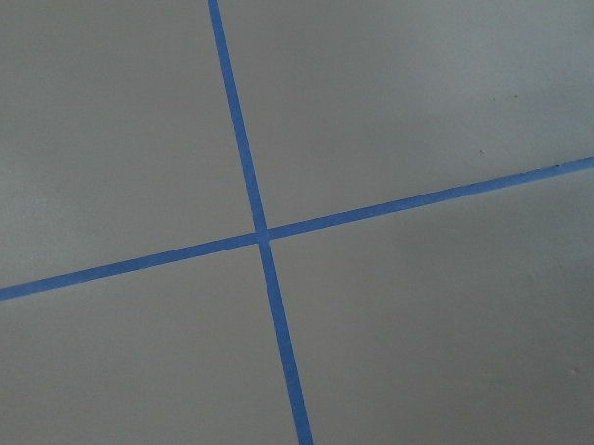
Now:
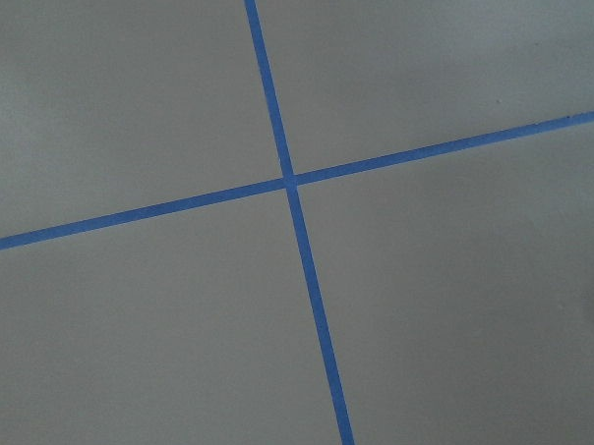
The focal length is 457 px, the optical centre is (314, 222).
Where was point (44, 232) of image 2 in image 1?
out of view
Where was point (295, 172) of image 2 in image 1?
[268, 226]
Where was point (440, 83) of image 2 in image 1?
[419, 135]
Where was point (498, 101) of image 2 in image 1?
[481, 151]
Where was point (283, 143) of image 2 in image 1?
[256, 197]
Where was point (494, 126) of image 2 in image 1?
[479, 176]
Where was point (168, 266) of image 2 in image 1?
[124, 330]
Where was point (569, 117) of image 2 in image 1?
[558, 165]
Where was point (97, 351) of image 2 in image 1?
[35, 430]
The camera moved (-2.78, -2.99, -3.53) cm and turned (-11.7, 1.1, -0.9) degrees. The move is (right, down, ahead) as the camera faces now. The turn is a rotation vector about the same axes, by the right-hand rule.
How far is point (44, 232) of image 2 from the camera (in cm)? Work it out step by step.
In image 1: out of view, so can't triangulate
Depth ≈ 39.5 cm
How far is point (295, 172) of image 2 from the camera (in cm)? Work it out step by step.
In image 1: (268, 226)
Lens distortion: small
Corrected for the turn = (268, 226) rotated by (11.7, -1.1, 0.9) degrees = (259, 131)
Shift in y = 131 − 172 = -41 px
Pixels from centre = 131 − 222 = -91 px
Depth = (focal length × move down − pixels from centre × move ahead) ÷ shift = (457 × (-2.99) − (-91) × (-3.53)) ÷ (-41) = (-1366.43 − 321.23) ÷ (-41) = -1687.66 ÷ (-41) = 41.2 cm
